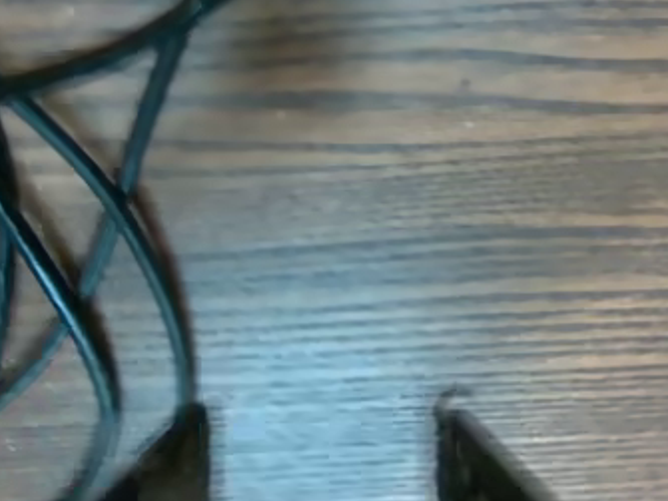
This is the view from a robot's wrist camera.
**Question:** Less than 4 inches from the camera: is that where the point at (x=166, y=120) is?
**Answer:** no

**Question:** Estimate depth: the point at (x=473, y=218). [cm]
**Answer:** approximately 15 centimetres

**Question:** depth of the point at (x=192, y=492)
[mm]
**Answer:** approximately 75 millimetres

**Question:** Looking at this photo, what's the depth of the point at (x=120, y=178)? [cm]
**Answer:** approximately 14 centimetres

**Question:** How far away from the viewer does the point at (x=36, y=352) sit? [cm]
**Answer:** approximately 15 centimetres

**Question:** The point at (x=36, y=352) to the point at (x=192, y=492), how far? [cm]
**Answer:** approximately 10 centimetres

